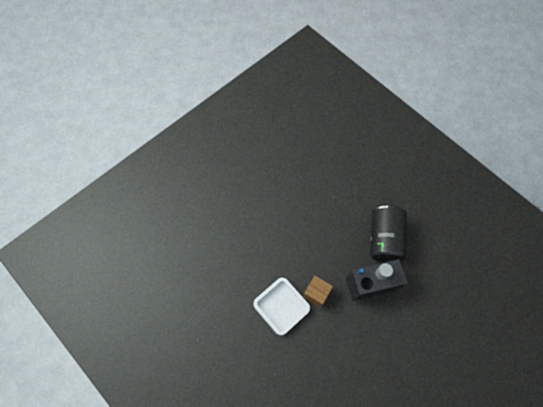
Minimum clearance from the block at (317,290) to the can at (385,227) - 11.0cm
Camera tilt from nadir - 23°
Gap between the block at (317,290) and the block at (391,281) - 4.1cm
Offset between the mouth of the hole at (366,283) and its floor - 4.0cm
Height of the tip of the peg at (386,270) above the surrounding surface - 3.1cm
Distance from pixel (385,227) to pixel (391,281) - 11.4cm
